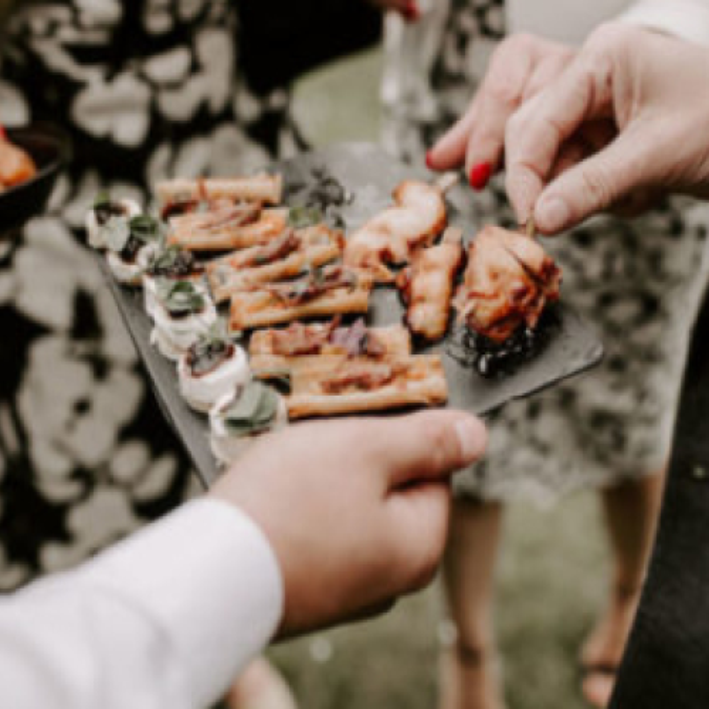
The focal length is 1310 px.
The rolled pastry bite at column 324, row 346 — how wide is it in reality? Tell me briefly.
Just about 23 mm.
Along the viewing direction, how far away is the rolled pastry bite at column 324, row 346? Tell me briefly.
Looks like 757 mm.
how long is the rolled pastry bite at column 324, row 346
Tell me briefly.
93 mm.
